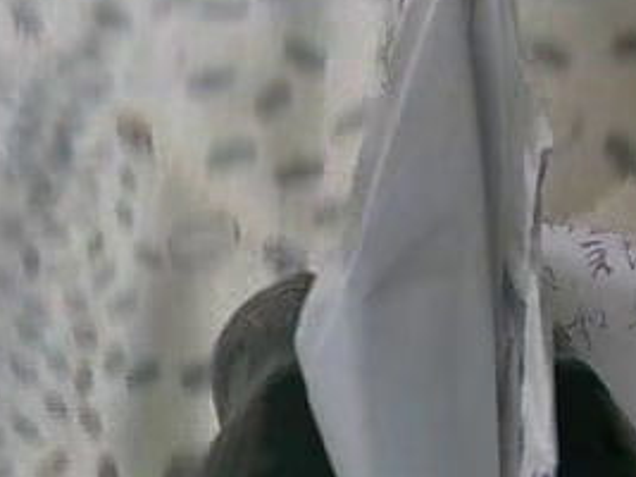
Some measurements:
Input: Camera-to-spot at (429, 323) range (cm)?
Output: About 6.3 cm.
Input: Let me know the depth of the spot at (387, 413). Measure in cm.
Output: About 6.1 cm.
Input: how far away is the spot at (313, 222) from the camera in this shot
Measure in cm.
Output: About 14.9 cm.
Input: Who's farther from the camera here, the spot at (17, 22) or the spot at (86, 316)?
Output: The spot at (17, 22).
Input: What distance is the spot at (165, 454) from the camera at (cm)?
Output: About 12.8 cm.
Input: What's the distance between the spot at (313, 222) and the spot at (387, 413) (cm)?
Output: About 8.9 cm.
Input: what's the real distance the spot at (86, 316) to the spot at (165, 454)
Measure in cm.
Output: About 2.6 cm.
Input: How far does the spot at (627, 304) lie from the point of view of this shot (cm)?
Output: About 13.0 cm.
